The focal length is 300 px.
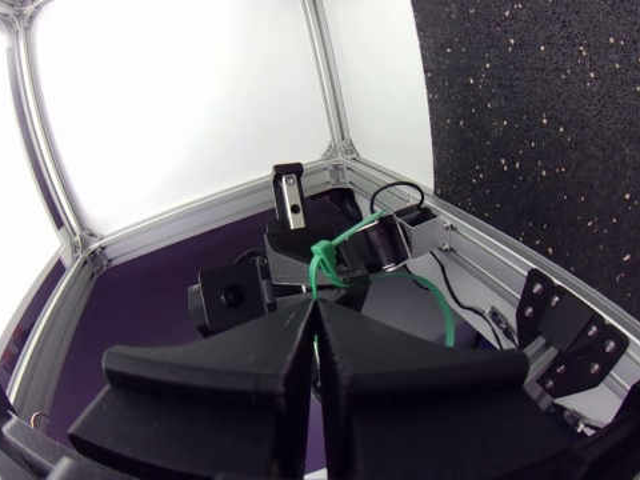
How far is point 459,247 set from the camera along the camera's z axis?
1.393 ft

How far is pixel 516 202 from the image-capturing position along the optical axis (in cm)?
31.1

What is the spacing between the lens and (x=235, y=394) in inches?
1.47

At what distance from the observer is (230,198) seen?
720 mm

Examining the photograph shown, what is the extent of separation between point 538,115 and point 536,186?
3.16 inches

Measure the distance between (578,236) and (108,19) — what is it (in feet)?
3.142

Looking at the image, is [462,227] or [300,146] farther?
[300,146]

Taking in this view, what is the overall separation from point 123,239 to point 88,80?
420 mm

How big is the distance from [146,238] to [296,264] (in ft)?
2.271

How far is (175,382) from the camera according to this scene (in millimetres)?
37

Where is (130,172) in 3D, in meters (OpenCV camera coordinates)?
(-0.475, -0.163, 0.637)

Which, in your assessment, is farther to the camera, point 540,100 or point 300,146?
point 300,146

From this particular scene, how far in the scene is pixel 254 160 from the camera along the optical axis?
739 millimetres

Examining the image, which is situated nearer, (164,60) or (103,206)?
(164,60)

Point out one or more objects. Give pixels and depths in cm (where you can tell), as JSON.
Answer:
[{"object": "black speckled mat", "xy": [572, 134], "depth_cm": 20.2}, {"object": "green cable tie", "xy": [324, 260]}]

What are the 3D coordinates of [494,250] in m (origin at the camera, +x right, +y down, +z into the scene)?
(0.230, 0.016, 0.355)

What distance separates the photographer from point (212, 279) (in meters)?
0.203

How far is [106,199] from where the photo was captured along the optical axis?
63.7 cm
